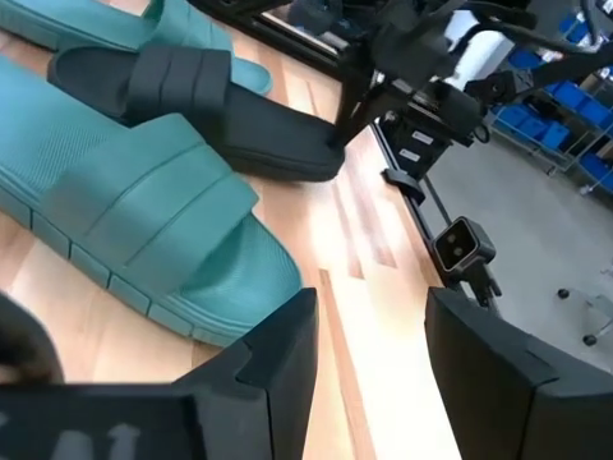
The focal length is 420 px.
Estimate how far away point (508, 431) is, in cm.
6.5
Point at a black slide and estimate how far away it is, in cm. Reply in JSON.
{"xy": [162, 81], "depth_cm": 29.7}
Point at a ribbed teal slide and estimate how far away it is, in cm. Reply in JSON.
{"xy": [128, 196], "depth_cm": 19.6}
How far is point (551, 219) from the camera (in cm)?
382.9
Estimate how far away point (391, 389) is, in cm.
27.7
